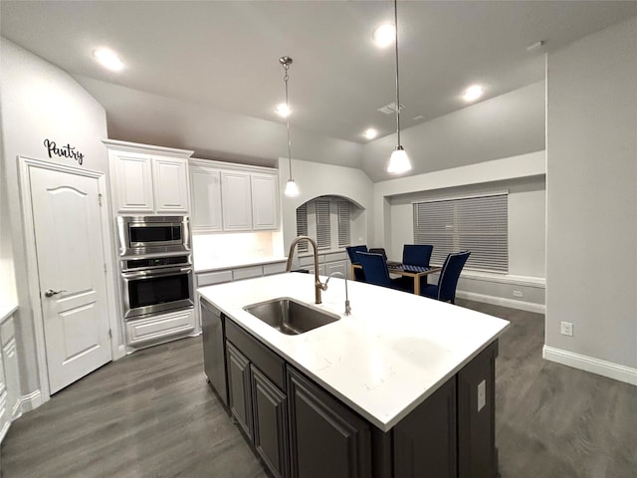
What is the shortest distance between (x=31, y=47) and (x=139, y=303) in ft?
8.25

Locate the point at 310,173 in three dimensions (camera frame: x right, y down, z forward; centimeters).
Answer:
(-16, -126, 503)

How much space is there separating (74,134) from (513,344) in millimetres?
5157

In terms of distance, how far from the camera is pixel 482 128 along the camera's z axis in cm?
377

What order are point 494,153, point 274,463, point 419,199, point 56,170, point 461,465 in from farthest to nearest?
1. point 419,199
2. point 494,153
3. point 56,170
4. point 274,463
5. point 461,465

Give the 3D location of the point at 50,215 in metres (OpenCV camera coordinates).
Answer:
(-2.38, -0.21, 2.31)

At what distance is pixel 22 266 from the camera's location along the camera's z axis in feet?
6.98

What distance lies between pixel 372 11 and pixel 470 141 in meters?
2.98

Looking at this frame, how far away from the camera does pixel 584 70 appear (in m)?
2.28

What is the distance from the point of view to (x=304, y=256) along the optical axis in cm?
507

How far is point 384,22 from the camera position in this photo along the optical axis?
191cm

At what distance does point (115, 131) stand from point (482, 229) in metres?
5.81

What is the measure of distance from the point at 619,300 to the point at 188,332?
179 inches

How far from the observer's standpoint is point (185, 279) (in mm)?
3383

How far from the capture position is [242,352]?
1.65 m

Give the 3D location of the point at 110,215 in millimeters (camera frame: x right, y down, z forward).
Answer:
(-2312, -261, 2902)

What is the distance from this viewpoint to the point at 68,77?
2457 mm

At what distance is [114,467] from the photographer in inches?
63.7

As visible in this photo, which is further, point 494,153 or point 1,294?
point 494,153

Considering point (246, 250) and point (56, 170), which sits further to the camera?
point (246, 250)

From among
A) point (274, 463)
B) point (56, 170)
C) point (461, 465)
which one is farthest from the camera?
point (56, 170)

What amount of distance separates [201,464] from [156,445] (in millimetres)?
401
